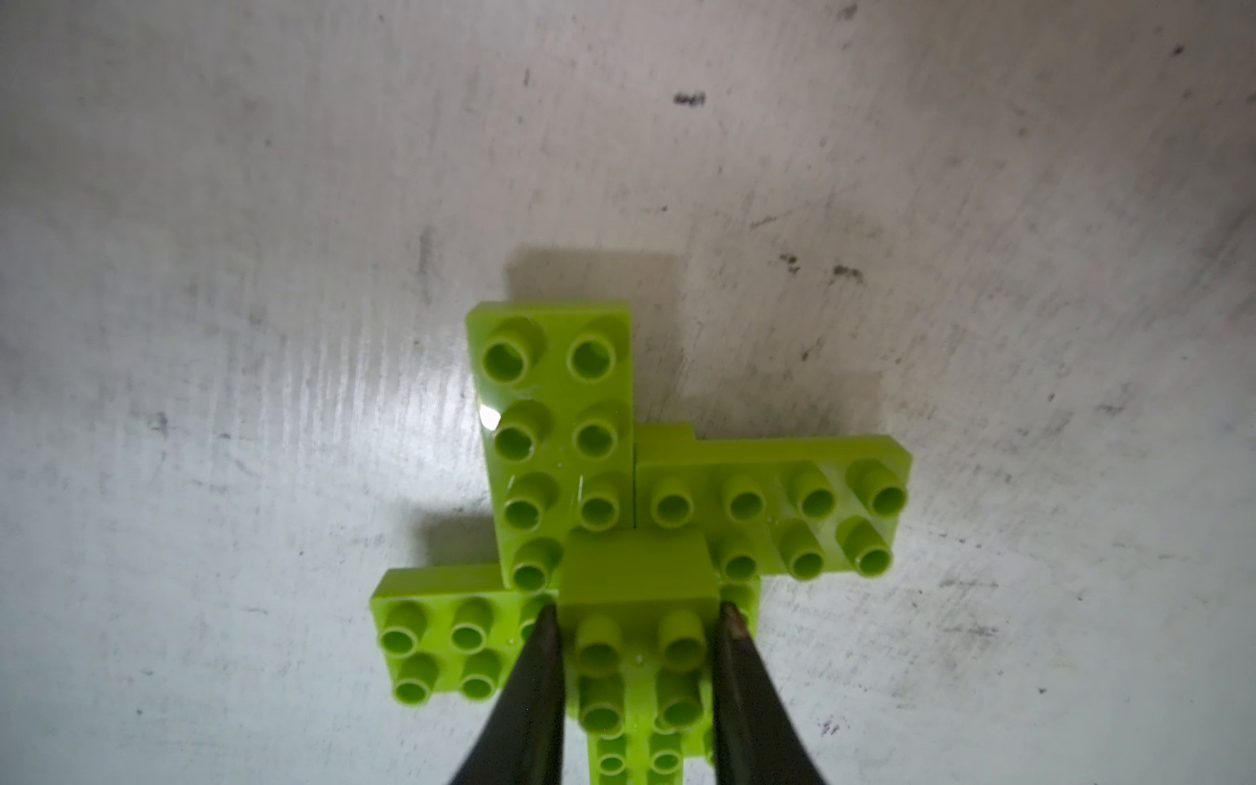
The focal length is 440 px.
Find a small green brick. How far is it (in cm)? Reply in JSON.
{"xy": [795, 505], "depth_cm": 9.9}
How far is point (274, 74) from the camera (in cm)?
8.6
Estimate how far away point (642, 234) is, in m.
0.10
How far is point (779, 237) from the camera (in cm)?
10.5
